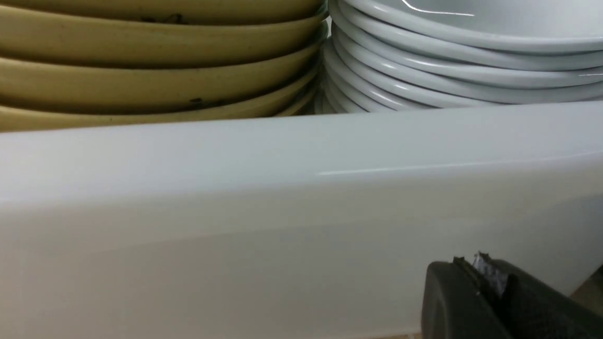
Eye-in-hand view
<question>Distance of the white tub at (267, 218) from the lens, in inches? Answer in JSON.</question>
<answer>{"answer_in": 5.7}</answer>
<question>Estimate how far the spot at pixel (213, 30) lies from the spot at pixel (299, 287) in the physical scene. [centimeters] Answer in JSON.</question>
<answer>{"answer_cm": 11.2}</answer>
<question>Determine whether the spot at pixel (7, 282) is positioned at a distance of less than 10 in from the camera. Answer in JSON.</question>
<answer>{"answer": true}</answer>
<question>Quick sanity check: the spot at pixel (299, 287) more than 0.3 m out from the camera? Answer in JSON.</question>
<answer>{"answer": false}</answer>
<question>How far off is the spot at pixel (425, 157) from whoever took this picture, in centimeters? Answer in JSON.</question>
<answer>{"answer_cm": 14.4}</answer>
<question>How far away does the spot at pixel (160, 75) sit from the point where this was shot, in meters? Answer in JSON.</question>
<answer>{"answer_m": 0.201}</answer>
